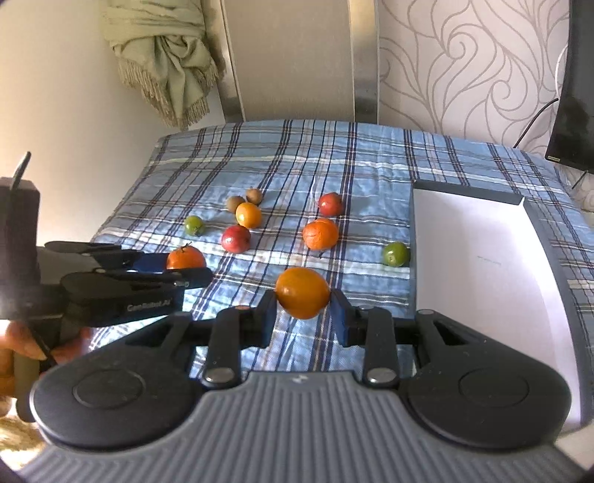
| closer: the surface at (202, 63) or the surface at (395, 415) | surface at (395, 415) |
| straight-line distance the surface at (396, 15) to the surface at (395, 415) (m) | 0.67 |
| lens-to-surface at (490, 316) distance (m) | 0.21 |
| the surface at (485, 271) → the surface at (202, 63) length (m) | 0.66 |
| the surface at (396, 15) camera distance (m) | 0.44 |
